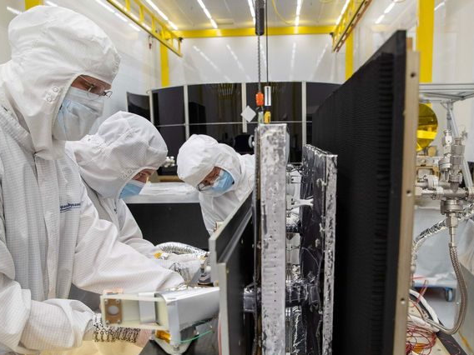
<question>What's the distance from my viewpoint to the blue face mask seen at (77, 115)? Round it.</question>
<answer>Roughly 1.0 m.</answer>
<question>What's the distance from my viewpoint to the engineer in white cleanroom suit seen at (122, 180)? Round it.</question>
<answer>Roughly 1.5 m.</answer>
<question>Straight-line distance, the blue face mask seen at (77, 115) to the engineer in white cleanroom suit seen at (122, 180)? Round it.</question>
<answer>My estimate is 0.5 m.</answer>
